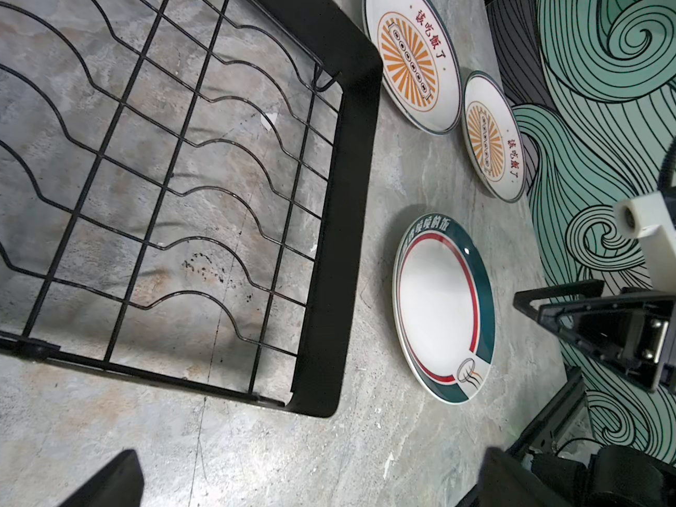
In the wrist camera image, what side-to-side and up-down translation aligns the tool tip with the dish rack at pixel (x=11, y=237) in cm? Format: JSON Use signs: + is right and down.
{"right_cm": -15.4, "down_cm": -1.7}
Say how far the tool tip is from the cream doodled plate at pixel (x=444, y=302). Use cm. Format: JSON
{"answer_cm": 37.8}
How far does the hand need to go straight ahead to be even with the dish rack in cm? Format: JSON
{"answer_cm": 10.9}
